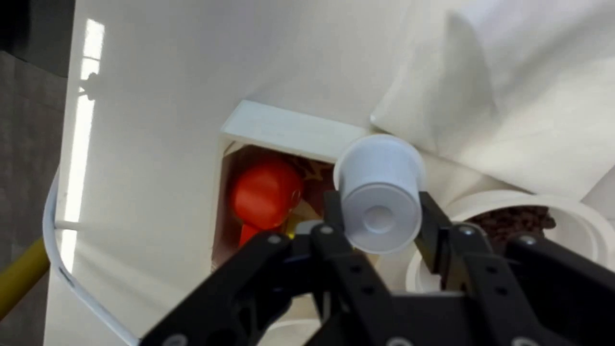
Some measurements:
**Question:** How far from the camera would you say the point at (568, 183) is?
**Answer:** 27.2 cm

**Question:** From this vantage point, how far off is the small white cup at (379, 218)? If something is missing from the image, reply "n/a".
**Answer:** 15.8 cm

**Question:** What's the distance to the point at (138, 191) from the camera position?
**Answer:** 32.8 cm

